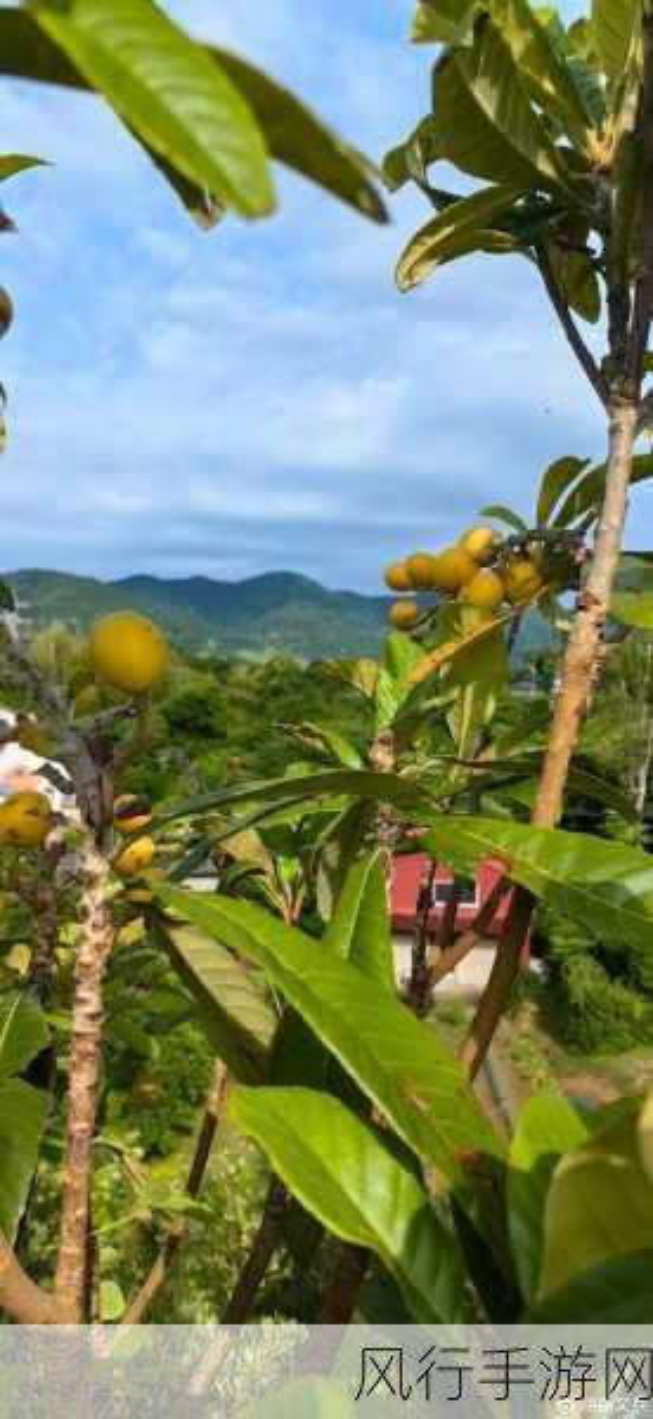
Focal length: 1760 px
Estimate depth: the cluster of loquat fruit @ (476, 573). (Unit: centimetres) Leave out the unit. 147.2
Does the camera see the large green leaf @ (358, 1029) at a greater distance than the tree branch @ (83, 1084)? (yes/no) No
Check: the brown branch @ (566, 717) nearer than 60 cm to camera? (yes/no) No
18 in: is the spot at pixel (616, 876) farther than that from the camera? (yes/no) Yes
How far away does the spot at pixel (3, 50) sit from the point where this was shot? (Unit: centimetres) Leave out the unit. 83.9
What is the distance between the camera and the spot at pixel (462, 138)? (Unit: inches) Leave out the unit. 49.9
